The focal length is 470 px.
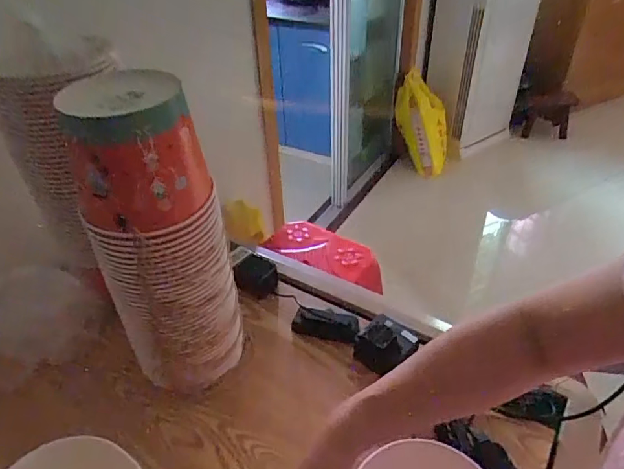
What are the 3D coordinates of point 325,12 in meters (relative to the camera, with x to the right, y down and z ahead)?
(0.063, -1.053, 2.247)

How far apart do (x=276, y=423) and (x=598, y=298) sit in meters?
0.453

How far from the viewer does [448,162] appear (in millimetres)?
2720

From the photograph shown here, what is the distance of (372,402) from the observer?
0.432 meters

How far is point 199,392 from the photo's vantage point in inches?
27.52

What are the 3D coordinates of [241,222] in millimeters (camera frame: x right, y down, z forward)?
(-214, -36, 1427)

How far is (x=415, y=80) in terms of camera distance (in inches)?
93.50

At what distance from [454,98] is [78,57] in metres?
2.177

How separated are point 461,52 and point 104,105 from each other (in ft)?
6.750

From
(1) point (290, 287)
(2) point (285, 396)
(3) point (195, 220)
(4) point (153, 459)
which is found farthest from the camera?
(1) point (290, 287)

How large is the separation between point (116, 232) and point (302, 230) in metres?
0.779

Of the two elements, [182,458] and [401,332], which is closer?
[182,458]

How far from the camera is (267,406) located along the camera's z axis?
0.691 meters

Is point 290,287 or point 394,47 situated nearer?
point 290,287

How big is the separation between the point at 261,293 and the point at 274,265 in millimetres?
63

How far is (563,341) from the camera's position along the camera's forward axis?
1.334 feet

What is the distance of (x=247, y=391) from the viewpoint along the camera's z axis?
0.708 meters

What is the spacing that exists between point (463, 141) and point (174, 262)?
2.498 m

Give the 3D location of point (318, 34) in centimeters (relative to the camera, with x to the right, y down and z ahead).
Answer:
(3.1, -91.2, 216.2)

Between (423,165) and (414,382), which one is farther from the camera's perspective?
(423,165)

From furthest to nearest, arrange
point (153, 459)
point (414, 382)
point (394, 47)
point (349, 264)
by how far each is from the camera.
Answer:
point (394, 47) > point (349, 264) > point (153, 459) > point (414, 382)

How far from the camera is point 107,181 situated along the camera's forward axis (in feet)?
1.615

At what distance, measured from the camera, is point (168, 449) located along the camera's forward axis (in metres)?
0.638
